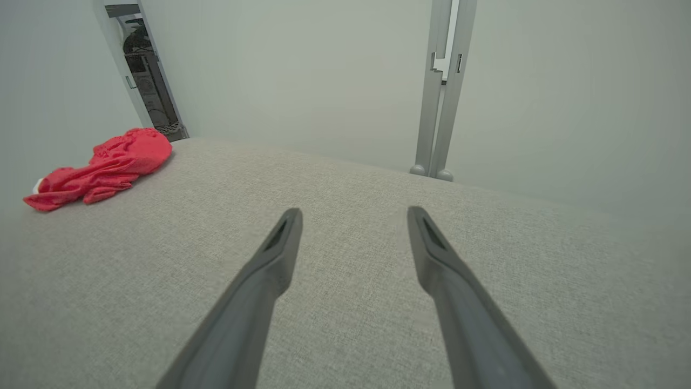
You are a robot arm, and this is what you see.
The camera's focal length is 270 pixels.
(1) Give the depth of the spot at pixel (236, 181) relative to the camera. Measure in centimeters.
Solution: 38.6
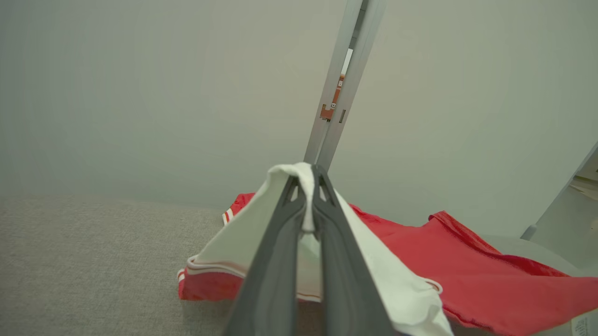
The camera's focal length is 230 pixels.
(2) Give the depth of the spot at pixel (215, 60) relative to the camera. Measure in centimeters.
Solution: 48.3
